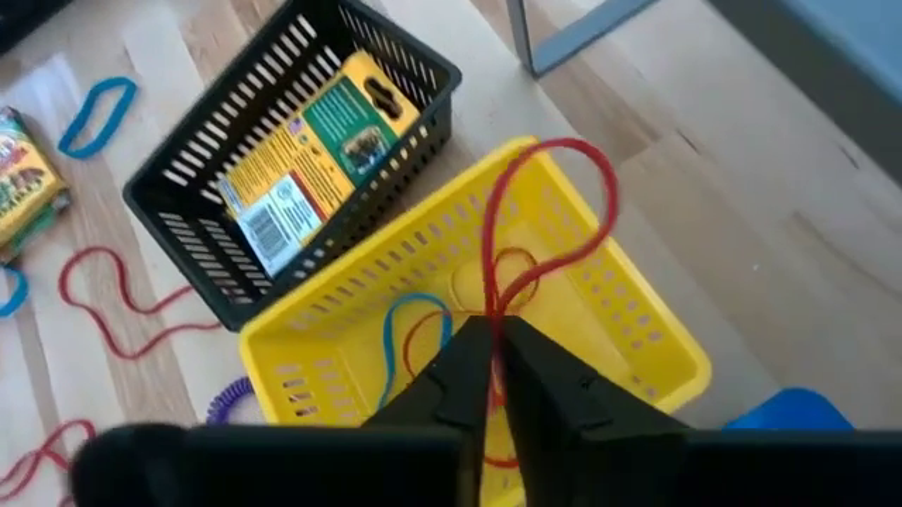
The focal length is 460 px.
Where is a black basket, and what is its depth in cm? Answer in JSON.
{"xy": [212, 190], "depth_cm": 26.7}
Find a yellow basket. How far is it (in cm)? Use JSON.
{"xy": [619, 331], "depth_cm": 19.9}
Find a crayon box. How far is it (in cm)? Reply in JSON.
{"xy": [305, 178], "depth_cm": 24.6}
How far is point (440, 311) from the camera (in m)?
0.23
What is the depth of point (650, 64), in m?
0.24
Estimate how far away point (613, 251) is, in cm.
16.4
